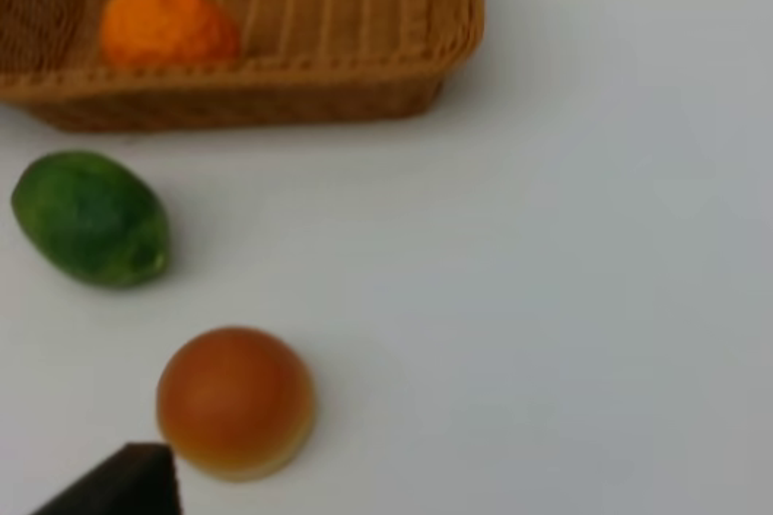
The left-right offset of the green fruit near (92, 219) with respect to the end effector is 17.2 cm left.
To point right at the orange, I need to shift 15.1 cm left and 0.2 cm up.
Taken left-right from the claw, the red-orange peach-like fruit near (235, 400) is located 9.2 cm left.
